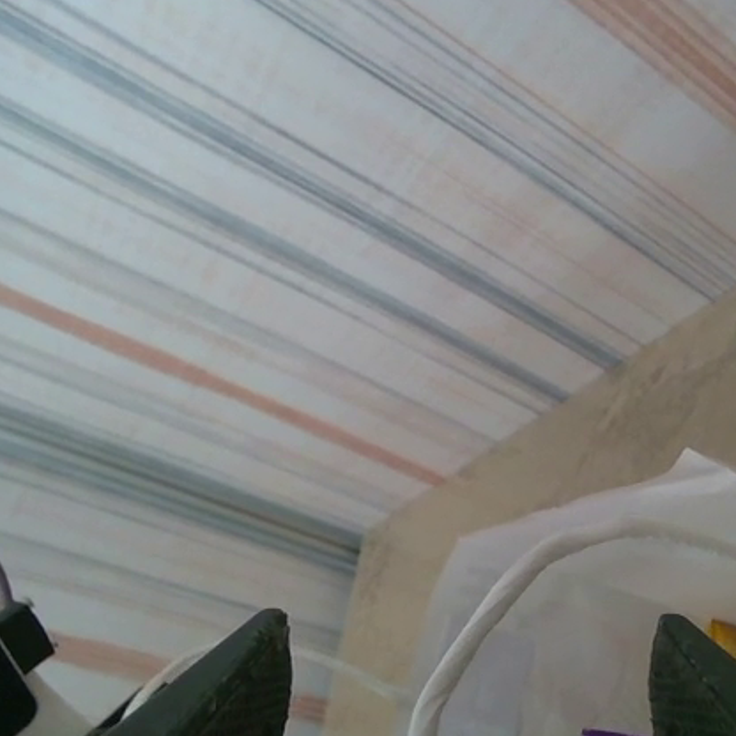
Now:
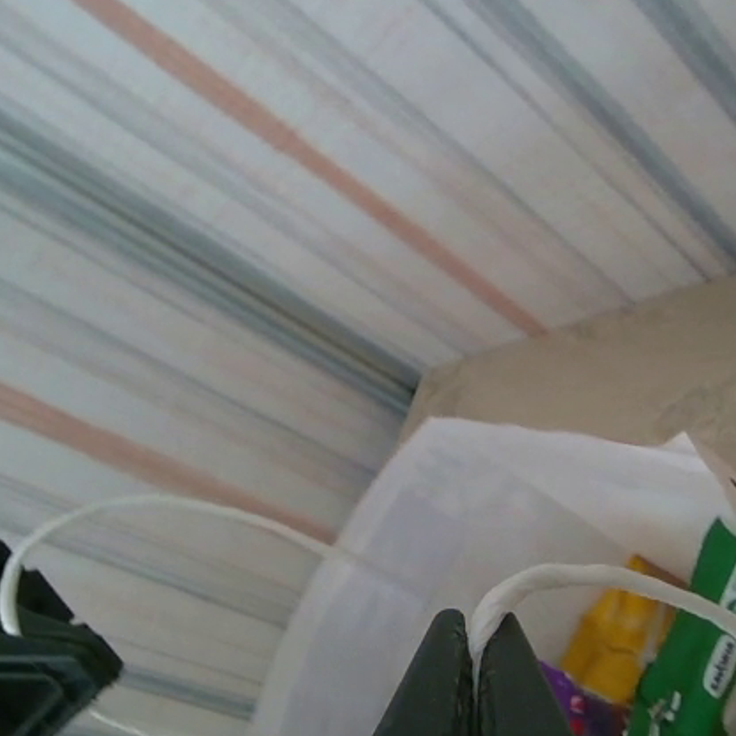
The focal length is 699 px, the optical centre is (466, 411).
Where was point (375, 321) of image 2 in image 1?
[311, 499]
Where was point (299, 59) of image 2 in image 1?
[194, 323]
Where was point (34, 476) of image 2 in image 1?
hidden
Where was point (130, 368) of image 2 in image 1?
[105, 582]
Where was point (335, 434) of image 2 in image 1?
[296, 604]
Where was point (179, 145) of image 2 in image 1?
[122, 395]
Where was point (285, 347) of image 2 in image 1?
[240, 537]
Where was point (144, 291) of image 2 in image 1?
[111, 514]
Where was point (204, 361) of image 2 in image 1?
[170, 563]
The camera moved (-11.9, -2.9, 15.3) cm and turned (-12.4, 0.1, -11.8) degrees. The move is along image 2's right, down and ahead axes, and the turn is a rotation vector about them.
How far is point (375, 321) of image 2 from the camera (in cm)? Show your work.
In image 1: (311, 499)
Lens distortion: small
With the camera's turn undone = (311, 499) rotated by (12.4, -0.1, 11.8) degrees = (310, 314)
Disparity in x = 310 - 375 = -65 px
Pixels from centre = 310 - 466 = -156 px
Depth = (focal length * move right - pixels from centre * move ahead) / disparity = (699 * (-11.9) - (-156) * 15.3) / (-65) = (-8318.1 - (-2386.8)) / (-65) = -5931.3 / (-65) = 91.3 cm
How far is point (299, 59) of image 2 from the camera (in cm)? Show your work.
In image 1: (194, 323)
Lens distortion: small
With the camera's turn undone = (194, 323) rotated by (12.4, -0.1, 11.8) degrees = (217, 104)
Disparity in x = 217 - 299 = -82 px
Pixels from centre = 217 - 466 = -249 px
Depth = (focal length * move right - pixels from centre * move ahead) / disparity = (699 * (-11.9) - (-249) * 15.3) / (-82) = (-8318.1 - (-3809.7)) / (-82) = -4508.4 / (-82) = 55.0 cm
